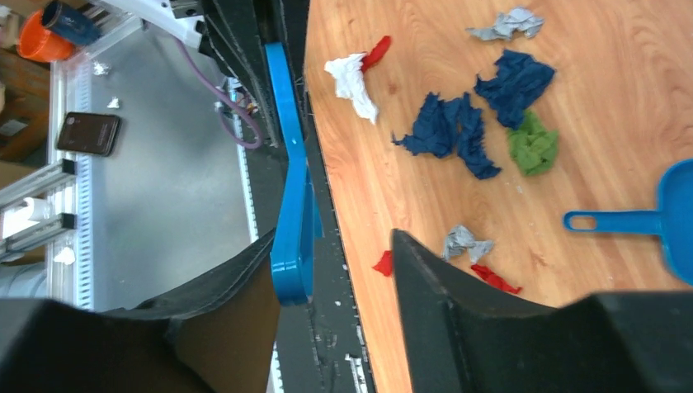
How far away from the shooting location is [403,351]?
39.4 centimetres

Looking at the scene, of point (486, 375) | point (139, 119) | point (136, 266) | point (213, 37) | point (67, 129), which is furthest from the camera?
point (67, 129)

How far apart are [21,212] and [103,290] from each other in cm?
32.2

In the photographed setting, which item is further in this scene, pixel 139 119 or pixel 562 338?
pixel 139 119

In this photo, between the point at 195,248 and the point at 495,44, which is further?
the point at 195,248

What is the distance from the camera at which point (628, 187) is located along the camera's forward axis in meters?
0.343

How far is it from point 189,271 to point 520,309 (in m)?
0.538

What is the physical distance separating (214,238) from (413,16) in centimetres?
41.6

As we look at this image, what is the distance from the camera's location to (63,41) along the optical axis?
2.385 ft

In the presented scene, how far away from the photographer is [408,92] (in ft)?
1.476

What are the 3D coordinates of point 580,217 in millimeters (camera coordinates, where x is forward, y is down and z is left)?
(354, 21, -234)

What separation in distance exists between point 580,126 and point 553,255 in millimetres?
138

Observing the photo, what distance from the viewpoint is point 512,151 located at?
1.242 ft

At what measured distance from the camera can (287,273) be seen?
103mm

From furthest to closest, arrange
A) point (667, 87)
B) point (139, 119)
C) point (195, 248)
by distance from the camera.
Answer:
point (139, 119)
point (195, 248)
point (667, 87)

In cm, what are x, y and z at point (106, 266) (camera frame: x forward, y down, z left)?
(59.4, 11.9, 41.0)

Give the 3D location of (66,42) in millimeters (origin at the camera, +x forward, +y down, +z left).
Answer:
(731, -326, 592)

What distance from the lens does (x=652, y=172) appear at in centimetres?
33.9

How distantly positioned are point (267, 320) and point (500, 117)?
362 mm

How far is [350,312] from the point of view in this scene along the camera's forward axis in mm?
424

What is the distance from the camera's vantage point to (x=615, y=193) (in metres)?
0.347

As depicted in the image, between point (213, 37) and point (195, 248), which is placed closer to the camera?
point (213, 37)

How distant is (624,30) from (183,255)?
623mm
